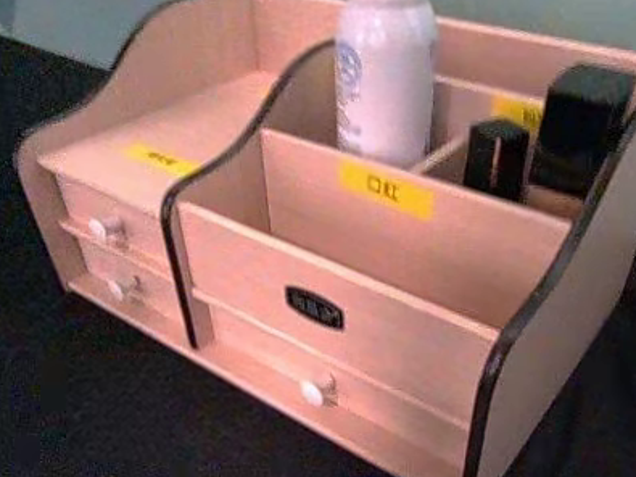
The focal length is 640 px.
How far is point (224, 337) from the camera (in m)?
0.33
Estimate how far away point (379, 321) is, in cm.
24.2
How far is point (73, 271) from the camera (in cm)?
37.5
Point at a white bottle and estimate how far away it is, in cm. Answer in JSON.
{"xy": [387, 68], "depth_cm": 26.4}
